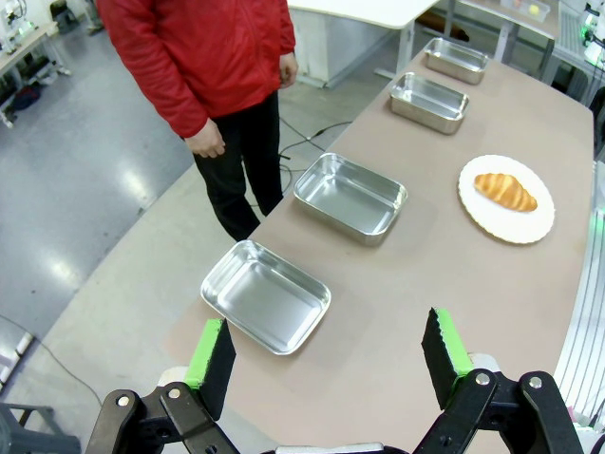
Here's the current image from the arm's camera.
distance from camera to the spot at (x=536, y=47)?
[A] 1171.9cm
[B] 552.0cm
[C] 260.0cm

C

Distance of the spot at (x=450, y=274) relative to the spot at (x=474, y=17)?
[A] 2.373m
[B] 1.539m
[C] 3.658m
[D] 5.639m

C

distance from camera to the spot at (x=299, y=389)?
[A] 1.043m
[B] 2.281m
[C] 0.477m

C

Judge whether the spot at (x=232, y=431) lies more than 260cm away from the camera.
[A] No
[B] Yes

A

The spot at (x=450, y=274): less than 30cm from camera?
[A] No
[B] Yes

A

